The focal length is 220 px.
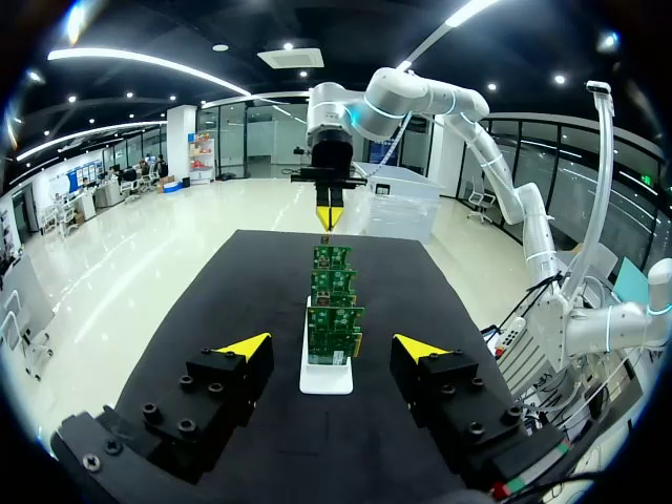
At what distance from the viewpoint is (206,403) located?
48 millimetres

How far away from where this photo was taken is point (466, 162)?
4.532 m

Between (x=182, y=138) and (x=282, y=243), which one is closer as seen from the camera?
(x=282, y=243)

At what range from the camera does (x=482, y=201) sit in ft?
13.023

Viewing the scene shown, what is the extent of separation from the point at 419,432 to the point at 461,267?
2.409 metres

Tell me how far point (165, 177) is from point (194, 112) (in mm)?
2023

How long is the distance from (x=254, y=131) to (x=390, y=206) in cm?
433.1

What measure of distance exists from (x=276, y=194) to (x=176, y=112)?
4.094 meters

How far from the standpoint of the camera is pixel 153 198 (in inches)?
152.51

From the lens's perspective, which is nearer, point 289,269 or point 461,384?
point 461,384

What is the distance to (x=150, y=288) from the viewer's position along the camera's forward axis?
1.454 m

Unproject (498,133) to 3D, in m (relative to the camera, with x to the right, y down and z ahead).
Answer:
(3.567, -2.714, 3.399)

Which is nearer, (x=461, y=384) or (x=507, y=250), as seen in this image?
(x=461, y=384)

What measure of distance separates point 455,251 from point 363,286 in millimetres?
2511

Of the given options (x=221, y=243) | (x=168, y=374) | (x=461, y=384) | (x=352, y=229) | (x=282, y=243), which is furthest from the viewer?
(x=352, y=229)

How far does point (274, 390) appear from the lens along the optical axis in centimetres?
27.8

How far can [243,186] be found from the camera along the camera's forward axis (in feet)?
15.050

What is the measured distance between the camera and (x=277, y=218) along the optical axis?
296.9 centimetres

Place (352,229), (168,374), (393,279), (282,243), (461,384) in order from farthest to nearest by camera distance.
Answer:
(352,229), (282,243), (393,279), (168,374), (461,384)

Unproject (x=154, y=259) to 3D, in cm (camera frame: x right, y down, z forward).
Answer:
(-202.8, 4.7, 182.6)

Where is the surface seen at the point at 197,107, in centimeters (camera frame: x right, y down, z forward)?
(-393.7, -415.5, 422.0)

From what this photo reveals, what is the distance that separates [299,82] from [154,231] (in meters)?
4.326

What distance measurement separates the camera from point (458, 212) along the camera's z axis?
437.2 cm
